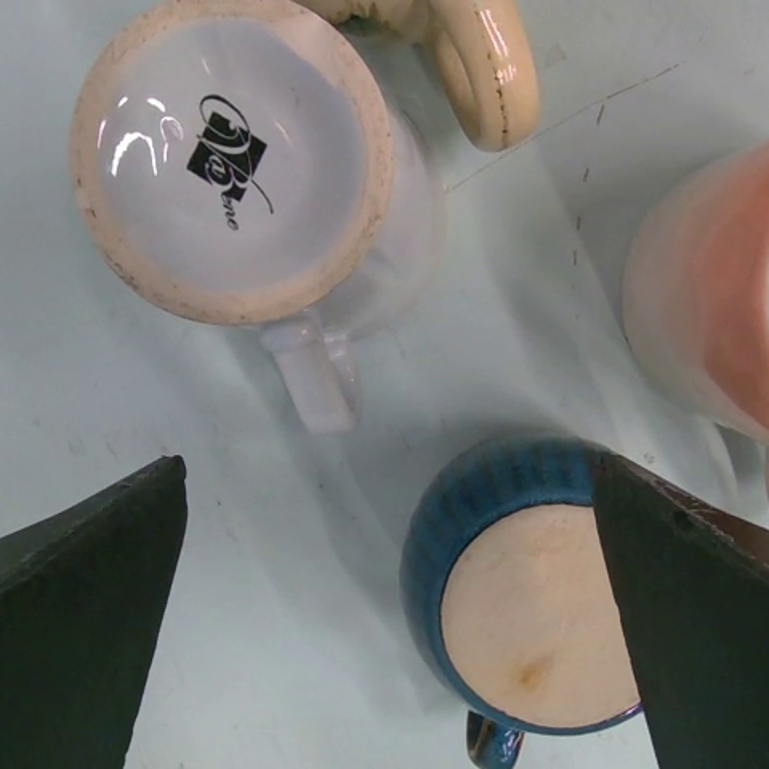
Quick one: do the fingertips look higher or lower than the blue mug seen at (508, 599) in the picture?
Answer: higher
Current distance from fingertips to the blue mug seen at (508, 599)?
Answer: about 5.6 cm
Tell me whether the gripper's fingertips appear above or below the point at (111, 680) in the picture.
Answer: above
